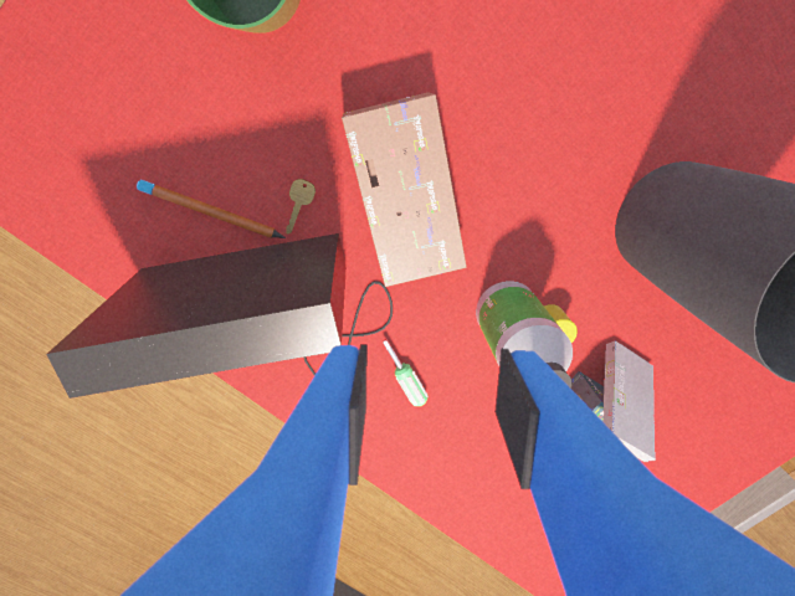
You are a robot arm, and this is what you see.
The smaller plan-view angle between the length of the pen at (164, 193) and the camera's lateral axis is 23 deg.
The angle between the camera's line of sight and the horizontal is 66 deg.
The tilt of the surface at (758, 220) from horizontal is 90 deg.
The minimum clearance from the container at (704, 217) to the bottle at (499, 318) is 95 mm.
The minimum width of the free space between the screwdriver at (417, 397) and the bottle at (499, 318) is 88 mm.
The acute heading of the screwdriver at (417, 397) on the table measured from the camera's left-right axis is 63 deg.
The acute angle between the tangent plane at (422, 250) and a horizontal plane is 0 deg.
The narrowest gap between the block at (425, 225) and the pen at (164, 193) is 85 mm.
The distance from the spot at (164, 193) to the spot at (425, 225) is 243 mm.
